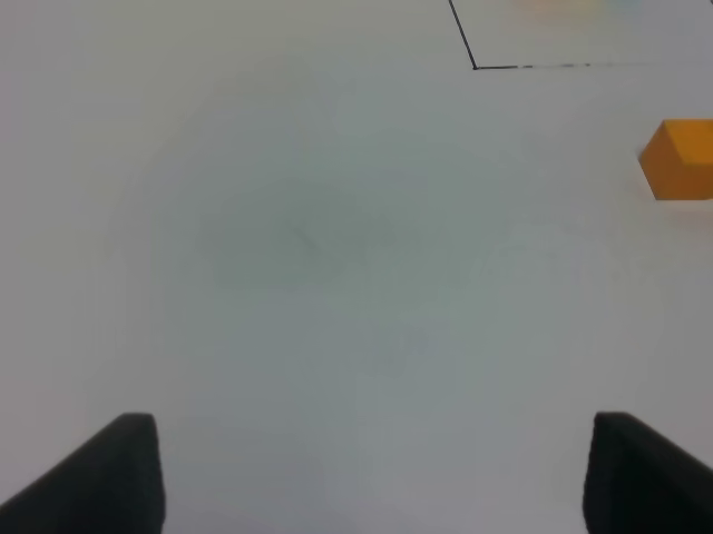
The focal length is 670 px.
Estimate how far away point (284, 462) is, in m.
0.32
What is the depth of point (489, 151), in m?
0.46
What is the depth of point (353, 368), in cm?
35.2
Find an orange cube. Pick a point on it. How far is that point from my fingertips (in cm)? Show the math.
Where the fingertips would meet: at (381, 435), depth ≈ 12.4 cm
Orange cube: at (680, 162), depth ≈ 43.3 cm
Ahead = object depth − fingertip depth = 43.3 − 12.4 = 30.9 cm
Right of the fingertips ≈ 19.8 cm
Down from the fingertips ≈ -9.9 cm
Total distance = √(ahead² + right² + down²) = √(30.9² + 19.8² + (-9.9)²) = 38.0 cm
